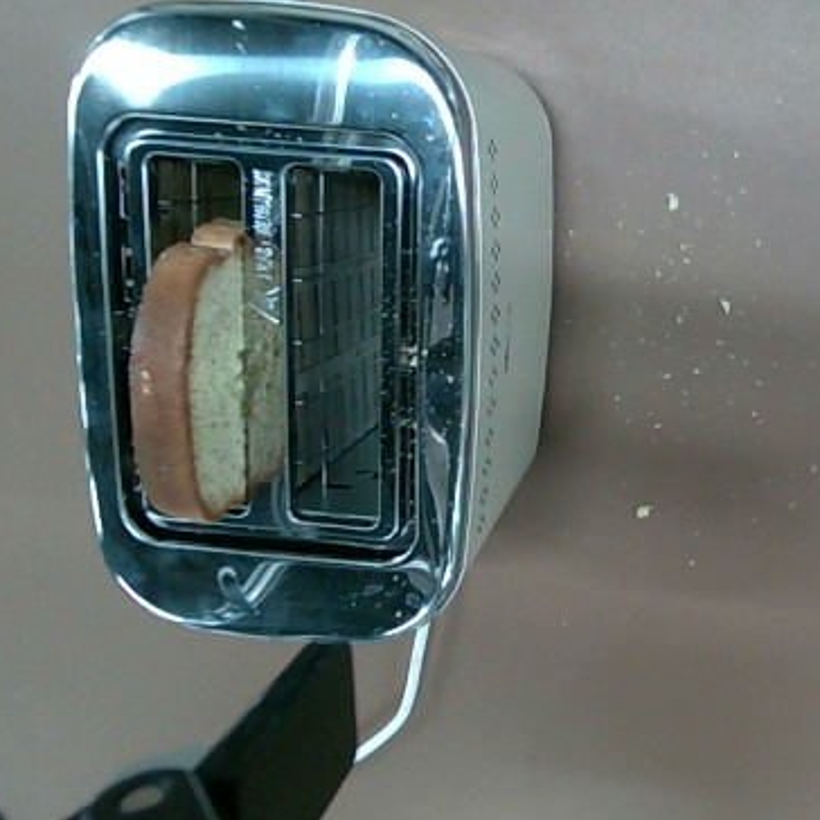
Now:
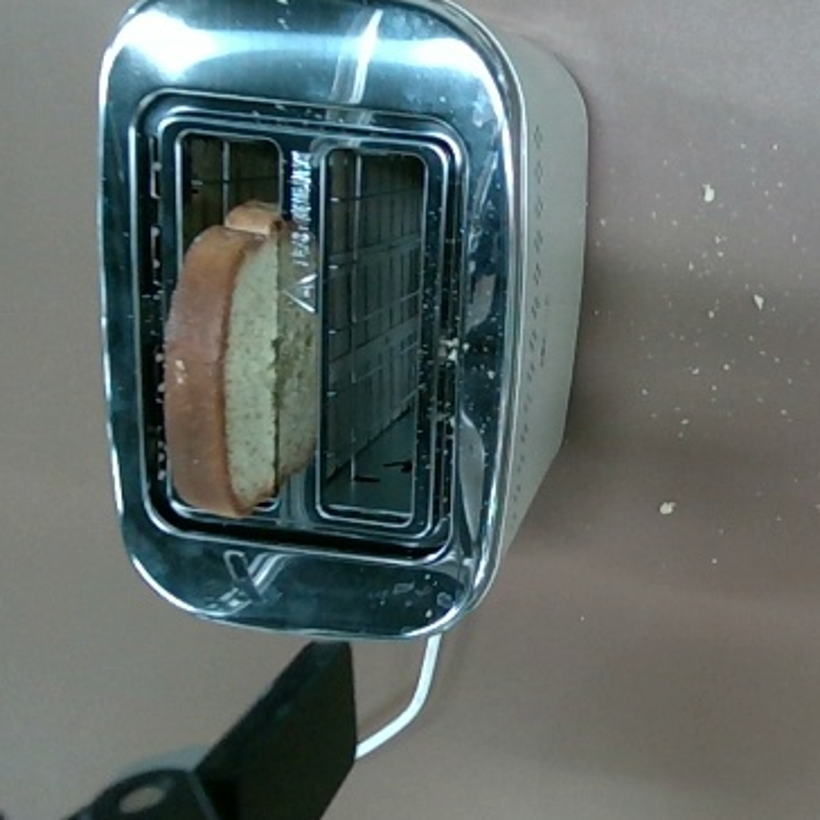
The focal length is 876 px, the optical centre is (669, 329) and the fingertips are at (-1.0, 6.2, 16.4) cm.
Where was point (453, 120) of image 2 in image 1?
[406, 135]
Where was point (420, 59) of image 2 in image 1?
[372, 78]
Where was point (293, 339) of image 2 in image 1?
[261, 350]
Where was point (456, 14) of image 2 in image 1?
[407, 35]
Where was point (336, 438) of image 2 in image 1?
[307, 446]
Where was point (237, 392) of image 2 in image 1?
[203, 402]
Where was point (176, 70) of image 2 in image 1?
[141, 96]
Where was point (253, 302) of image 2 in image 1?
[218, 315]
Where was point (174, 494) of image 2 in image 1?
[149, 504]
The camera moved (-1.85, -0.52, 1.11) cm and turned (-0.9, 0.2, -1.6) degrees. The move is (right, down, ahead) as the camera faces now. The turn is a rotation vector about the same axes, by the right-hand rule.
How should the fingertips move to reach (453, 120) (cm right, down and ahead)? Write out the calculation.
In image 1: (406, 135)
Lens distortion: small
Without the rotation = (406, 135) rotated by (0.9, -0.2, 1.6) degrees = (407, 113)
Parallax in x = 407 - 453 = -46 px
Pixels from centre = 407 - 669 = -262 px
Depth = (focal length * move right - pixels from centre * move ahead) / parallax = (876 * (-1.85) - (-262) * 1.11) / (-46) = (-1620.6 - (-290.82)) / (-46) = -1329.78 / (-46) = 28.9 cm
Right of the camera = (x - centre x) * depth / focal length = (453 - 669) * 28.9 / 876 = -7.1 cm
Down from the camera = (y - centre y) * depth / focal length = (120 - 329) * 28.9 / 876 = -6.9 cm
From the fingertips = (right, down, depth) - fingertips = (-7.1, -6.9, 28.9) - (-1.0, 6.2, 16.4) = (-6.1, -13.1, 12.5) cm
Is that point where the fingertips would close? no
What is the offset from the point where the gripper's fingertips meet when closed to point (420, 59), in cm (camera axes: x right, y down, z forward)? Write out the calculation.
In image 1: (372, 78)
Lens distortion: small
Without the rotation = (372, 78) rotated by (0.9, -0.2, 1.6) degrees = (375, 54)
Parallax in x = 375 - 420 = -45 px
Pixels from centre = 375 - 669 = -294 px
Depth = (focal length * move right - pixels from centre * move ahead) / parallax = (876 * (-1.85) - (-294) * 1.11) / (-45) = (-1620.6 - (-326.34)) / (-45) = -1294.26 / (-45) = 28.8 cm
Right of the camera = (x - centre x) * depth / focal length = (420 - 669) * 28.8 / 876 = -8.2 cm
Down from the camera = (y - centre y) * depth / focal length = (59 - 329) * 28.8 / 876 = -8.9 cm
From the fingertips = (right, down, depth) - fingertips = (-8.2, -8.9, 28.8) - (-1.0, 6.2, 16.4) = (-7.2, -15.1, 12.4) cm
Is that point where the fingertips would close? no
